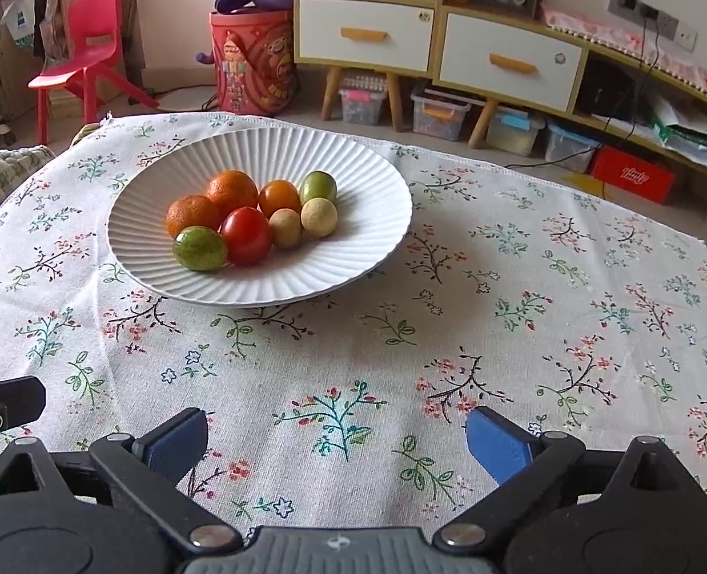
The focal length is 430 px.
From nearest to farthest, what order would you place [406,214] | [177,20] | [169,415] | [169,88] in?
1. [169,415]
2. [406,214]
3. [177,20]
4. [169,88]

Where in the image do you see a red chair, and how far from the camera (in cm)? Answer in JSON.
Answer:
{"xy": [87, 44], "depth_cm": 108.6}

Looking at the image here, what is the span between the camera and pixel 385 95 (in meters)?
1.126

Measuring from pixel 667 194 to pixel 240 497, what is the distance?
1460mm

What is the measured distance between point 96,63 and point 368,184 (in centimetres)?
119.5

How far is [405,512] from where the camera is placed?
17.4cm

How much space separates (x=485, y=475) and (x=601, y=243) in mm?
262

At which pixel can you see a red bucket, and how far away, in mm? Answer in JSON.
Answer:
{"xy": [252, 64], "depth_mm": 1093}

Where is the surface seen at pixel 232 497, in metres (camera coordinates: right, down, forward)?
(-0.056, 0.097, 0.173)

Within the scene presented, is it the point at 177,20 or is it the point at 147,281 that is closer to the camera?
the point at 147,281

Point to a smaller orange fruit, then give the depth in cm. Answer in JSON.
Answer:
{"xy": [278, 197], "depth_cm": 29.1}

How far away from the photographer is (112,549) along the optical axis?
0.044 meters

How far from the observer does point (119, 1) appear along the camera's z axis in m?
0.954

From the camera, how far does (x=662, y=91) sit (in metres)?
0.910

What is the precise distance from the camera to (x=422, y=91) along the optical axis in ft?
3.607

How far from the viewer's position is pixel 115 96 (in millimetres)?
1354

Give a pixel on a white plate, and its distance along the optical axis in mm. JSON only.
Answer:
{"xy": [374, 243], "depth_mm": 258}

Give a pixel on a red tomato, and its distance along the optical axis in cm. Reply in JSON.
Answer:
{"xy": [245, 234], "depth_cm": 25.4}

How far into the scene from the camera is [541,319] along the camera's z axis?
0.884 ft

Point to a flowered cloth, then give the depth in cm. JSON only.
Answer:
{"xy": [511, 336], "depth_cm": 25.7}

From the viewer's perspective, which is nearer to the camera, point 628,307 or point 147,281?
point 147,281

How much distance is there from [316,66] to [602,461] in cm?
133.4

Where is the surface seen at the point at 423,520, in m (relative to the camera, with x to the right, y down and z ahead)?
(0.033, 0.106, 0.172)
